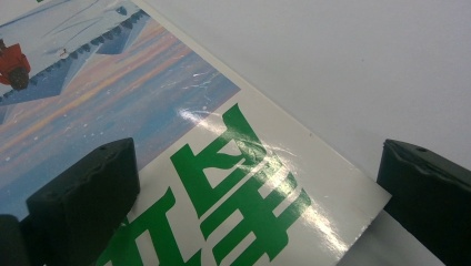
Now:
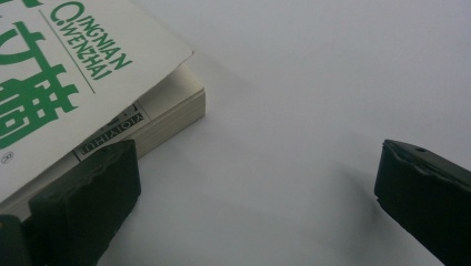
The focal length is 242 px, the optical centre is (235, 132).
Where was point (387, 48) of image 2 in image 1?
out of view
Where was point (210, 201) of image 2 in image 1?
out of view
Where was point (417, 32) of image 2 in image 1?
out of view
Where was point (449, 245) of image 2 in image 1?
on the gripper
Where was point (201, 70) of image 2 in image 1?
hidden
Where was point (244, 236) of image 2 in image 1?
out of view
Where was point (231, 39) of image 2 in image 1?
[465, 131]
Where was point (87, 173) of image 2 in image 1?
on the gripper
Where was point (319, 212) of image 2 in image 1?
out of view
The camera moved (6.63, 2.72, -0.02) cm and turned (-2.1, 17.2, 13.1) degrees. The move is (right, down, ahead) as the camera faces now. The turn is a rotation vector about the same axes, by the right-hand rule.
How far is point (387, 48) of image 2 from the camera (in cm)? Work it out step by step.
Match in image 1: out of view, so can't triangulate
Depth by eye ≈ 13.8 cm
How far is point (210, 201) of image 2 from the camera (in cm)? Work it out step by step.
Match in image 1: out of view, so can't triangulate
Depth by eye ≈ 9.5 cm
